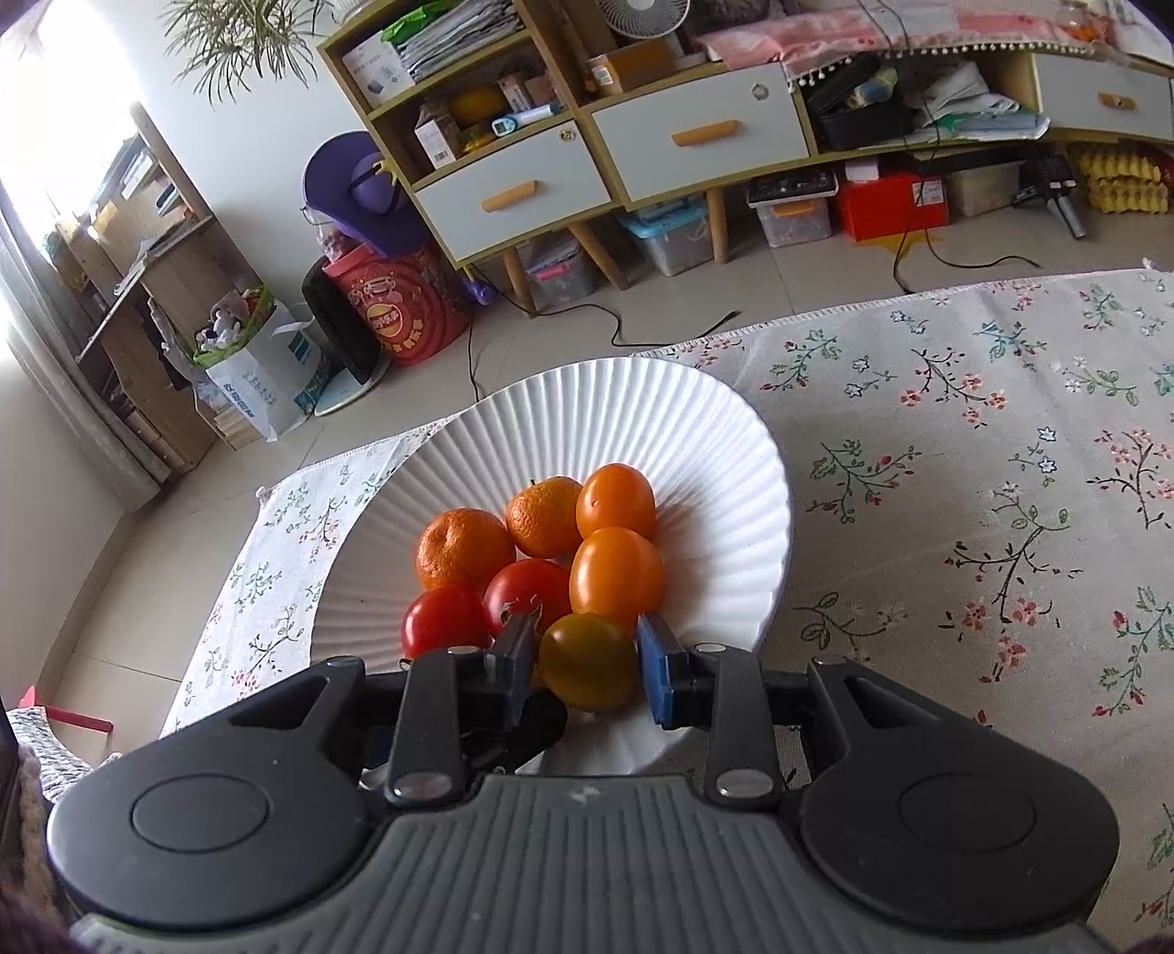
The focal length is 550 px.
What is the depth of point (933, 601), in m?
0.159
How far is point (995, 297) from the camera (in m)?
0.227
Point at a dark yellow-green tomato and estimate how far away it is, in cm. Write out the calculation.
Pixel: (588, 661)
Endpoints: (549, 628), (630, 699)
Size in the image = √((630 − 549)² + (699 − 628)²) = 108 px
Real size ≈ 3.0 cm
Depth = focal length × real size ÷ size in the image = 550 × 3.0 ÷ 108 = 15.3 cm
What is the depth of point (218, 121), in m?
0.964
